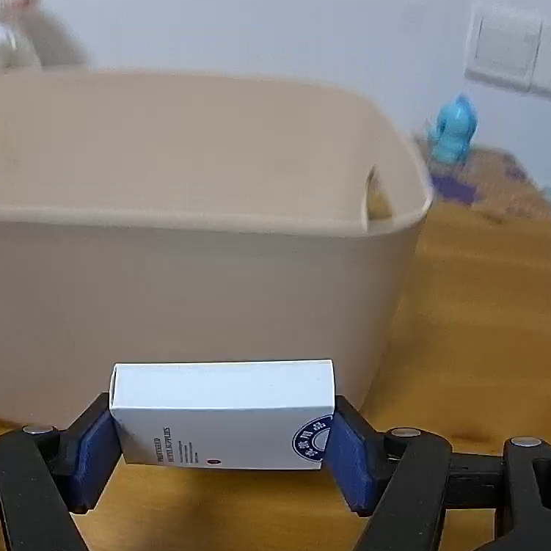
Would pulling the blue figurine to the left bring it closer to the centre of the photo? Yes.
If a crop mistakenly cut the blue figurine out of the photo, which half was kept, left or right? Left.
